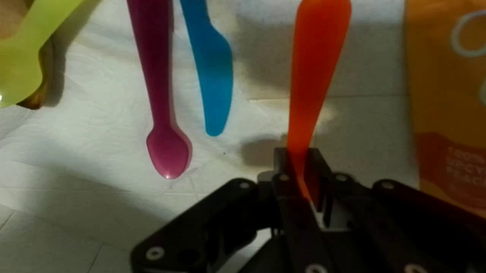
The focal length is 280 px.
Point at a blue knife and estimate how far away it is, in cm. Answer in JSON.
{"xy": [218, 83], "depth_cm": 17.8}
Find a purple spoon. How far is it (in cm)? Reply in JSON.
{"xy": [169, 152], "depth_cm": 21.5}
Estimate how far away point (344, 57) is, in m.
0.157
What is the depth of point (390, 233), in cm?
8.5
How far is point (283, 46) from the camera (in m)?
0.156
